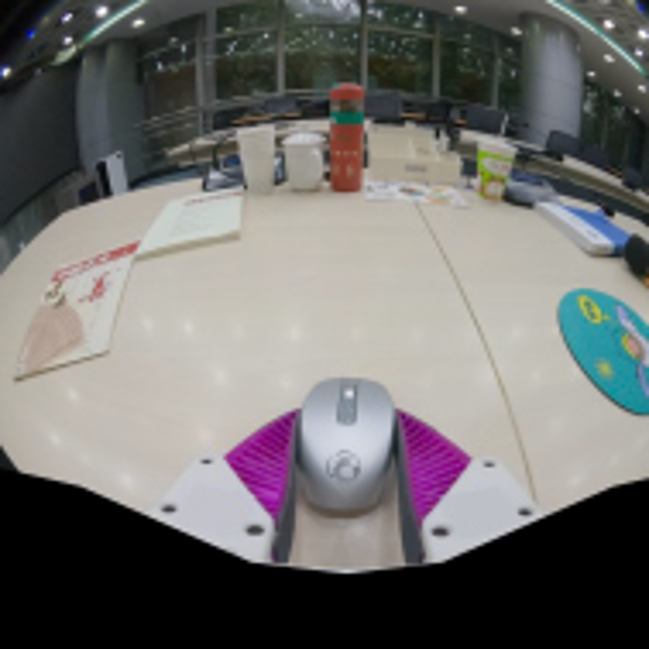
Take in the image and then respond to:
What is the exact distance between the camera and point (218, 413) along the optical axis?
214mm

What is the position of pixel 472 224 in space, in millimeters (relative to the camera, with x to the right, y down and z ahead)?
(249, -167, 445)

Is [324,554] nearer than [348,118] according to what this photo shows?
Yes

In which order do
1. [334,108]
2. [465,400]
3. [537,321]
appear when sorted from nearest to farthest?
1. [465,400]
2. [537,321]
3. [334,108]

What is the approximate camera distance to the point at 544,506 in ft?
0.436

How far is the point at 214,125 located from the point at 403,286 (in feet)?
16.056

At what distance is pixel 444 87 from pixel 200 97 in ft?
13.906

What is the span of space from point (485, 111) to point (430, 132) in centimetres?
315.0

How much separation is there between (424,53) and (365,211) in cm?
545.3

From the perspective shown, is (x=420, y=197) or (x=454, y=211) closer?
(x=454, y=211)

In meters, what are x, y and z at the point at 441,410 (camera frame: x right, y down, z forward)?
(0.086, 0.066, 0.208)

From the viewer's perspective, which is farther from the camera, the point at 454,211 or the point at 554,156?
the point at 554,156

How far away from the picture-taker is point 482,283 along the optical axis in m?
0.323

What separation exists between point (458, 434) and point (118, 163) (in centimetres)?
460.9

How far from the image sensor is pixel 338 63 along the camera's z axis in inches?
138.67

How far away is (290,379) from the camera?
23.8cm

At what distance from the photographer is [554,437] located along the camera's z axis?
171mm

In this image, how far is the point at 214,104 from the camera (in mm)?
3743

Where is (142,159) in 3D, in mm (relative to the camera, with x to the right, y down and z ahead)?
(-3316, -2798, 3958)

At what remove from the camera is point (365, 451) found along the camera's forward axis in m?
0.132

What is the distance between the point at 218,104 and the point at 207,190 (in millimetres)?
4822

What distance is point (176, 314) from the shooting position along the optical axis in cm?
30.2

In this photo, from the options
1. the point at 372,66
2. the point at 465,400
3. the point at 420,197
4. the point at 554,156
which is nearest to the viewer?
the point at 465,400
